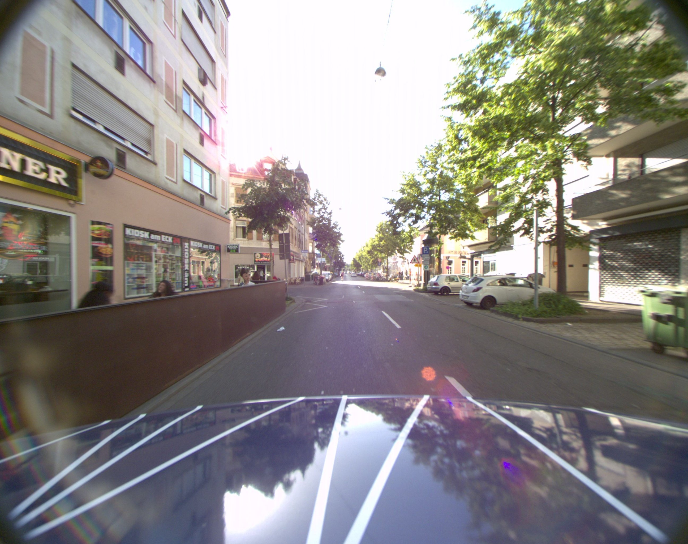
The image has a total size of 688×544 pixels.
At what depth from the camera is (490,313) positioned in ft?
32.7

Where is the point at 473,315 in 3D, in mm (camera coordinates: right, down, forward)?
(5323, 1676, 10016)

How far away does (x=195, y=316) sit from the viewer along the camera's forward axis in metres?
3.96

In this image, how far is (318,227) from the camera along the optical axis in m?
32.7

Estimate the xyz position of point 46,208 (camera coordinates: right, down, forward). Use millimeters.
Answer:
(-6720, -1481, 5432)

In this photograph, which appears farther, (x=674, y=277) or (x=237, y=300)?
(x=674, y=277)

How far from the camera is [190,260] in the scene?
10551 millimetres

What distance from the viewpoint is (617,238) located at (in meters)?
10.7

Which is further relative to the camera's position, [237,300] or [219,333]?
[237,300]

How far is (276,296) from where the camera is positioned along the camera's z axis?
8423 millimetres

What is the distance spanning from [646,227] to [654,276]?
196 centimetres

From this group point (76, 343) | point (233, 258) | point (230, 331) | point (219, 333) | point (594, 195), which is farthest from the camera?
point (233, 258)

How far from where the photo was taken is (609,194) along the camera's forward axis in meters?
10.1

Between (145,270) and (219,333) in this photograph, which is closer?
(219,333)

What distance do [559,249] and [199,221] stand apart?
14564 millimetres

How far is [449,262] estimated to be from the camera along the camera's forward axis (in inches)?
1540

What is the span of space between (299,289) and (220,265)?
11124 mm

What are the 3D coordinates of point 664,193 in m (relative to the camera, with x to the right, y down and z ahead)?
(11.01, -2.81, 8.33)

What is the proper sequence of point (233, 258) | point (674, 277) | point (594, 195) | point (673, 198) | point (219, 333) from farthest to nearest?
point (233, 258)
point (594, 195)
point (674, 277)
point (673, 198)
point (219, 333)

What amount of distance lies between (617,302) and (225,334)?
16092 millimetres

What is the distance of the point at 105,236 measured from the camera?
6.66m

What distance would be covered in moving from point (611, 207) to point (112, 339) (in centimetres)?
1575

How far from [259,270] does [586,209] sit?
32.1 m
